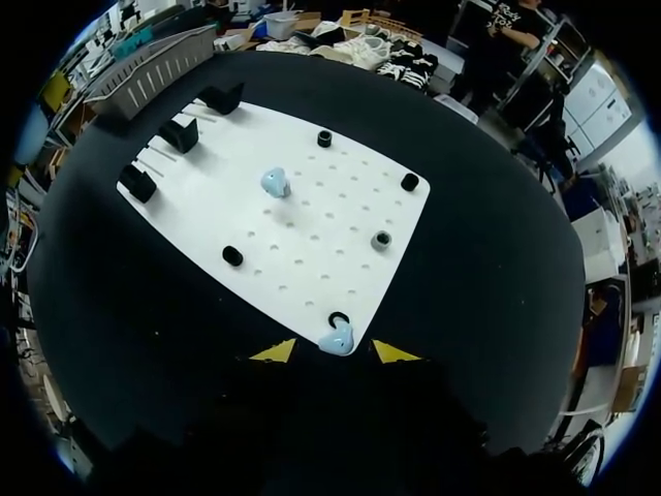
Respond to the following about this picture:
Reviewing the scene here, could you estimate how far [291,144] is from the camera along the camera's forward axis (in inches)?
6.62

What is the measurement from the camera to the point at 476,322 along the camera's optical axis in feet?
0.503

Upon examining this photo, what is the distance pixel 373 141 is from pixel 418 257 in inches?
4.77

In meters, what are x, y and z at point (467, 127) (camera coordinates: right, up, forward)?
(0.187, 0.186, 0.224)

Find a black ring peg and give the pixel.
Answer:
(338, 320)

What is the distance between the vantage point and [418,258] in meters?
0.161

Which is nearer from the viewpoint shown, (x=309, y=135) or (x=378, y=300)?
(x=378, y=300)

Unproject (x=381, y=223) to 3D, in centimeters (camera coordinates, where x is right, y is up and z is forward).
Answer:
(3.4, 2.6, 15.7)

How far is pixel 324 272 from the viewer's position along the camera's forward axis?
144mm

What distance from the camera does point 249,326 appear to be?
0.447 feet

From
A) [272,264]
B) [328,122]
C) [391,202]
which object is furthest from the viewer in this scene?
[328,122]

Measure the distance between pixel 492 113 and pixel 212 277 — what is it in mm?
2958

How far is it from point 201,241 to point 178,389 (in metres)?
0.121

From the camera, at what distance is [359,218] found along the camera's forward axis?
0.513 ft

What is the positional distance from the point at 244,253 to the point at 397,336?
0.122m

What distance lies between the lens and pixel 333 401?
128mm

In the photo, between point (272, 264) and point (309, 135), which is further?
point (309, 135)

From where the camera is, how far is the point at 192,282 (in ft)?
0.454
